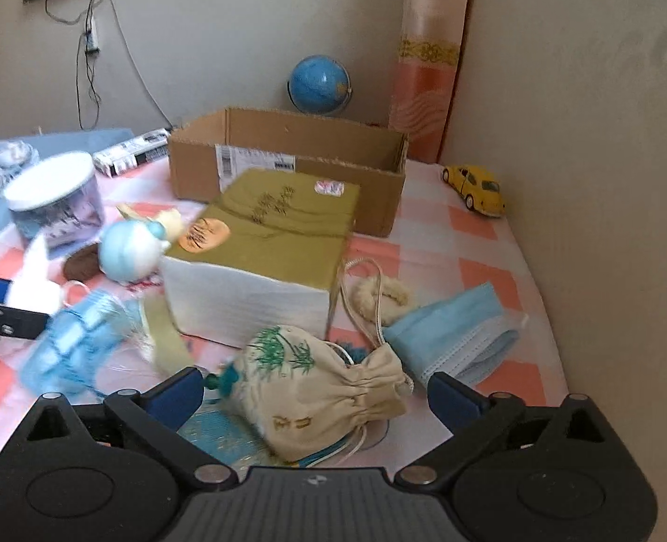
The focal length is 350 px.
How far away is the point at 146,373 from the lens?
0.579 feet

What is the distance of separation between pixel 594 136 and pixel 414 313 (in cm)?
22.4

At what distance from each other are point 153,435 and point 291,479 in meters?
0.033

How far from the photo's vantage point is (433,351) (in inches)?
7.32

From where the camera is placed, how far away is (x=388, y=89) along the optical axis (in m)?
1.143

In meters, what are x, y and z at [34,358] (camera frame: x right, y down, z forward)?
(-0.160, 0.044, 0.132)

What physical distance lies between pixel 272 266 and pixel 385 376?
77 millimetres

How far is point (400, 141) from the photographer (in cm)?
38.0

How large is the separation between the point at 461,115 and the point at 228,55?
3.060 feet

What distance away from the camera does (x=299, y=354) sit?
135 millimetres

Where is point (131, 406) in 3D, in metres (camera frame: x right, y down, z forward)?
(-0.051, 0.034, 0.072)

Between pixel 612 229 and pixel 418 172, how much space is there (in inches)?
12.18

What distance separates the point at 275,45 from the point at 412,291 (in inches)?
48.22

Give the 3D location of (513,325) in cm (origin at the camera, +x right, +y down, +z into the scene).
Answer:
(11.2, 3.2, 19.4)

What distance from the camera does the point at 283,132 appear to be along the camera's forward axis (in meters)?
0.401

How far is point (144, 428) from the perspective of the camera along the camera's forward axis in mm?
64

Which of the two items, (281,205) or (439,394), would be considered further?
(281,205)

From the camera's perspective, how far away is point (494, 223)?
38.2cm

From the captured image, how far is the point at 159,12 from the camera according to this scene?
3.274 ft

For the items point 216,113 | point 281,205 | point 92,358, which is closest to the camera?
point 92,358

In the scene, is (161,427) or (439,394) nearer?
(161,427)

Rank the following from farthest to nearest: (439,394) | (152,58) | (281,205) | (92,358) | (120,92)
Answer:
(120,92) → (152,58) → (281,205) → (92,358) → (439,394)

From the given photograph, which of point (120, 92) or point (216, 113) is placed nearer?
point (216, 113)
